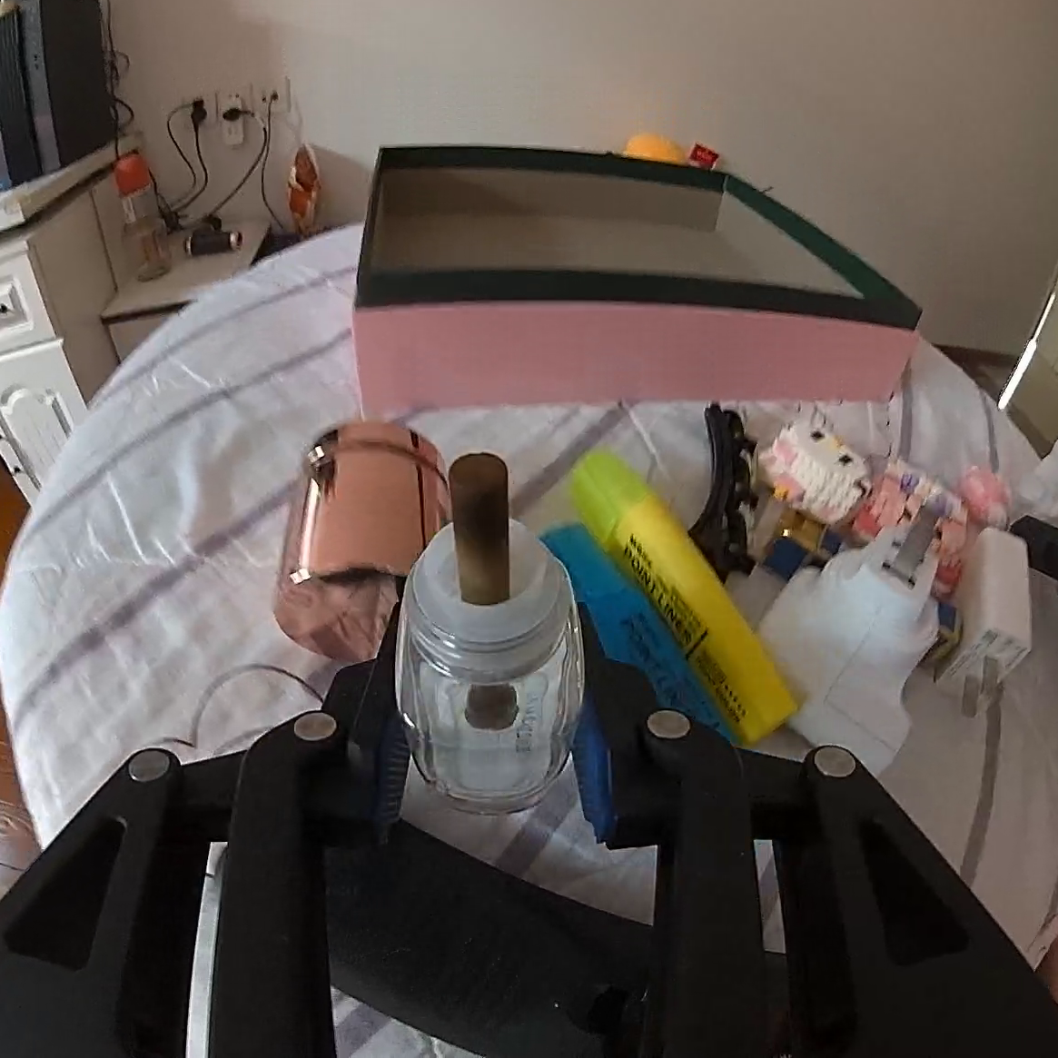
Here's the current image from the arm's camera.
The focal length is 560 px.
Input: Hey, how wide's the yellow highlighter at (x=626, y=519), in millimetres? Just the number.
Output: 18
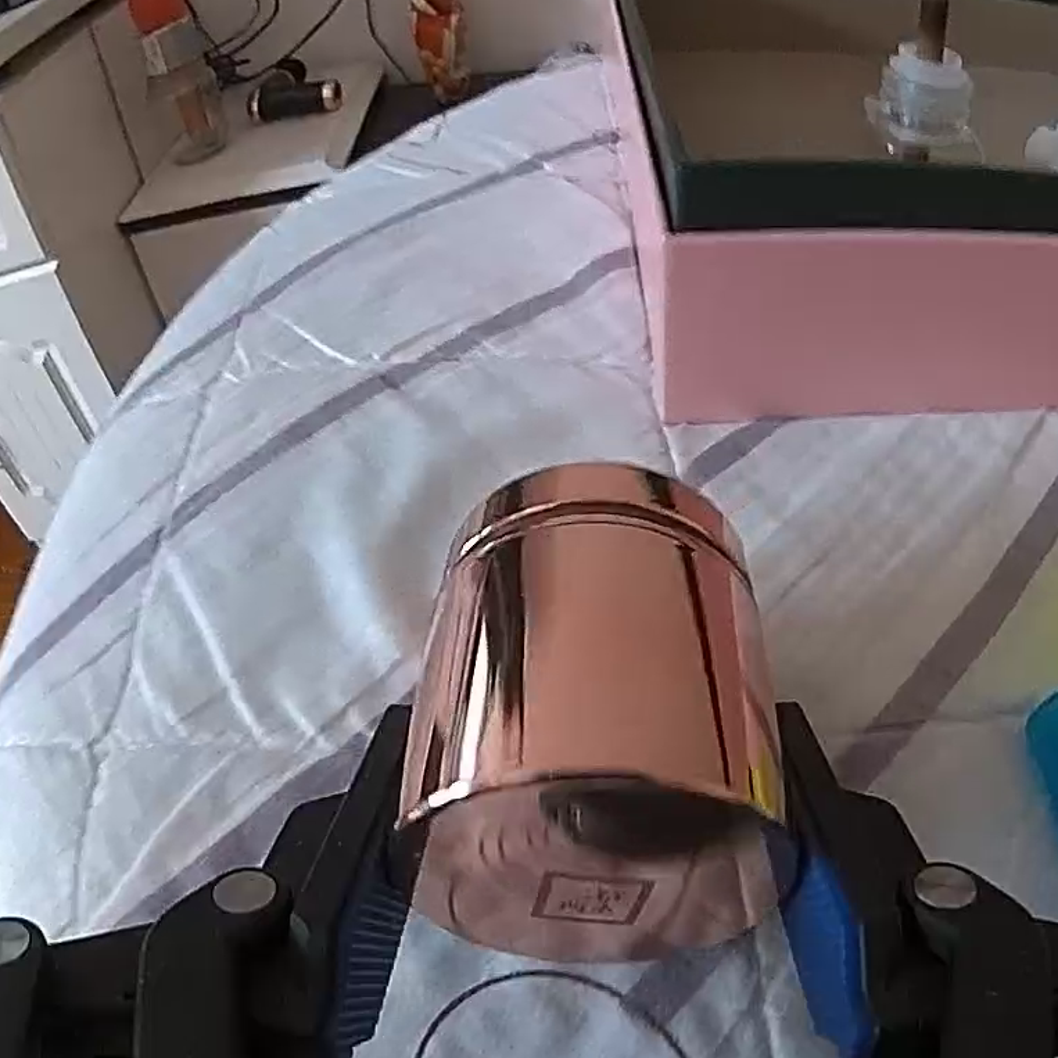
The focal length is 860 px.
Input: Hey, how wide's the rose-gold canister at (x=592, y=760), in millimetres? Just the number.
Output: 41
